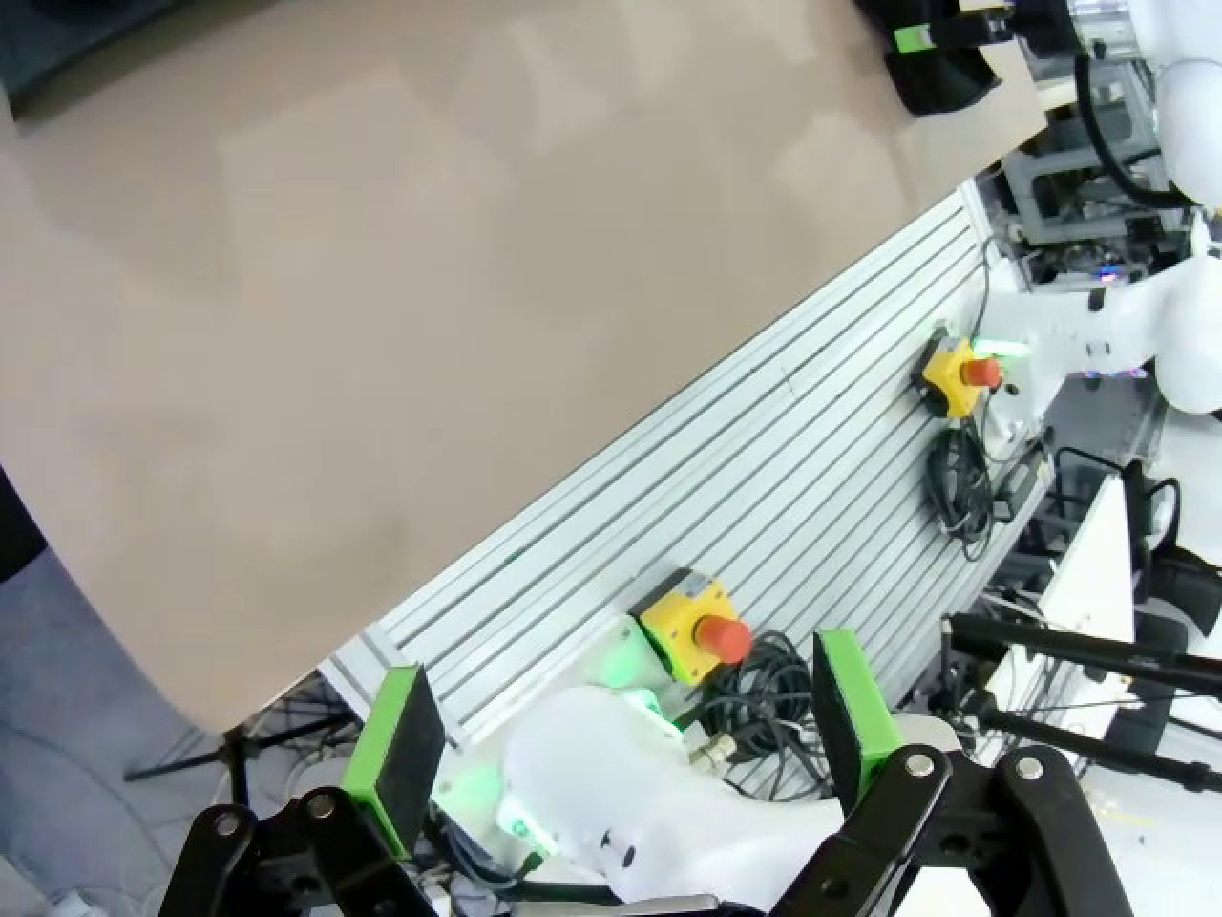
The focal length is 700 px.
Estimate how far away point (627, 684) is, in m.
0.638
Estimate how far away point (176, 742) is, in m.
1.048
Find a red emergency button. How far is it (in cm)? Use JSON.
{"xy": [722, 639], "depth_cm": 57.5}
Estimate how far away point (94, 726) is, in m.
0.972
